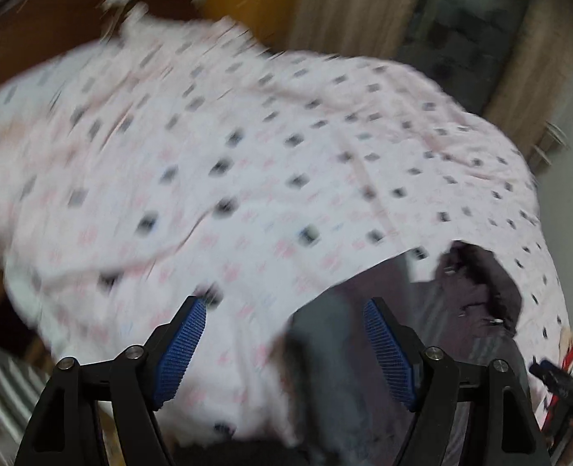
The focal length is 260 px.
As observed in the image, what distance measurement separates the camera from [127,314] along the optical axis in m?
0.23

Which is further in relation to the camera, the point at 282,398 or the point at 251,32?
the point at 251,32

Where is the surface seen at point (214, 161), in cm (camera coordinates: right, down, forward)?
(-13.1, -13.0, 44.3)

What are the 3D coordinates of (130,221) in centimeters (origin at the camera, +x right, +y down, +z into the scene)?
(-21.6, -1.6, 31.0)

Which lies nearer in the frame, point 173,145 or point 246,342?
point 246,342

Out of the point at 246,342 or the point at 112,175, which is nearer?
the point at 246,342

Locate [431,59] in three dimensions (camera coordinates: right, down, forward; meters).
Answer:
(1.159, -1.371, 1.459)

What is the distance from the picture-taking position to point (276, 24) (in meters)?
1.38

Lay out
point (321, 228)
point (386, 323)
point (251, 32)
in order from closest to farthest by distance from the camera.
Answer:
point (386, 323)
point (321, 228)
point (251, 32)

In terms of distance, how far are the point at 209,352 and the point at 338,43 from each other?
212.7 centimetres

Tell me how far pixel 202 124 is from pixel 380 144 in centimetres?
47.9

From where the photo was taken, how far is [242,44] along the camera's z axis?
3.034 feet

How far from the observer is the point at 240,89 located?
68.8 cm

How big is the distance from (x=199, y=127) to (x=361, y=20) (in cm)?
177.8

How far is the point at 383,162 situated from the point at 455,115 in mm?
482

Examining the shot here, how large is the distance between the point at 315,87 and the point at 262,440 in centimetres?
85.0

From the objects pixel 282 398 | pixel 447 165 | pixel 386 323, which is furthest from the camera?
pixel 447 165

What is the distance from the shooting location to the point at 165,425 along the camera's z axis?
0.593ft

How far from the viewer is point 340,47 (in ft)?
5.19

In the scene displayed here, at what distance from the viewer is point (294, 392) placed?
22.7cm

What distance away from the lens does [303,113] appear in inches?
27.05

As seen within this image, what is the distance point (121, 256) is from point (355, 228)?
1.164ft

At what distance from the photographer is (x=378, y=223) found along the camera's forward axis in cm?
44.2
